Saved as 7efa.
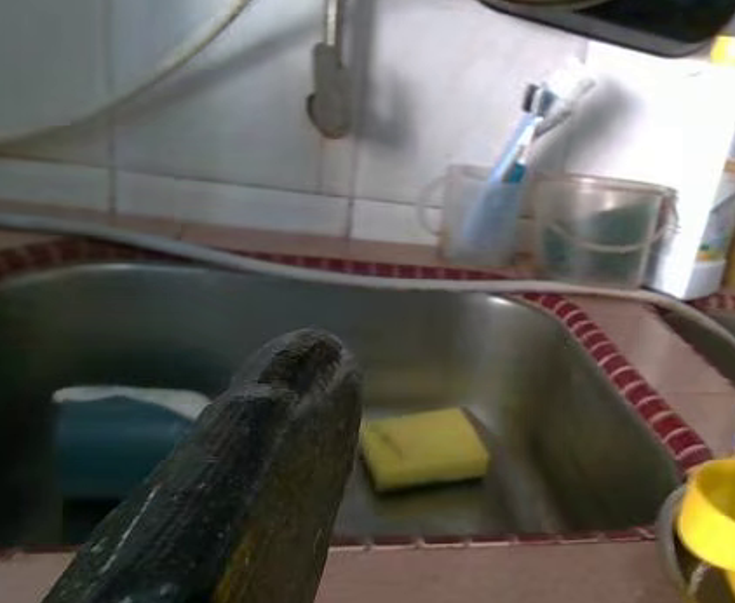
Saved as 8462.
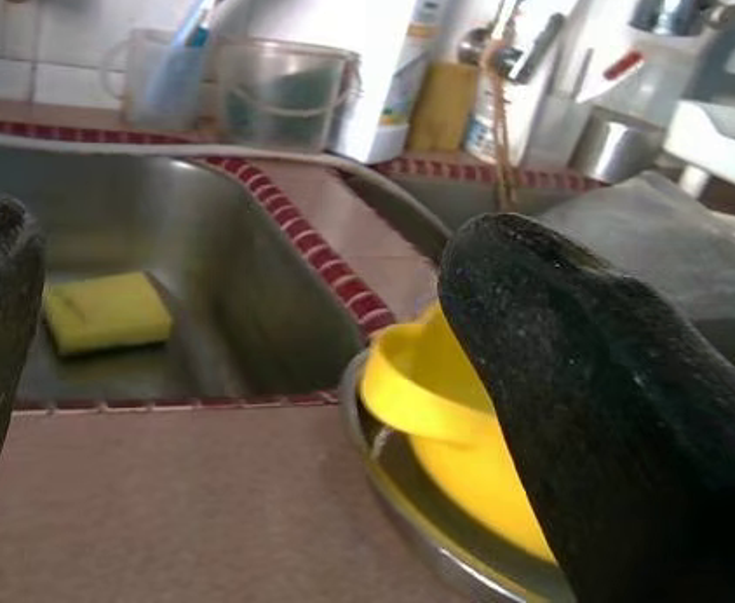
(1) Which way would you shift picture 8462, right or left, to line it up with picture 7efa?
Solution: right
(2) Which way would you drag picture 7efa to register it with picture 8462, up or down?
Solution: up
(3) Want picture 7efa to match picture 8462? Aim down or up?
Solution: down
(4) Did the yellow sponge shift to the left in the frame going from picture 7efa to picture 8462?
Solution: yes
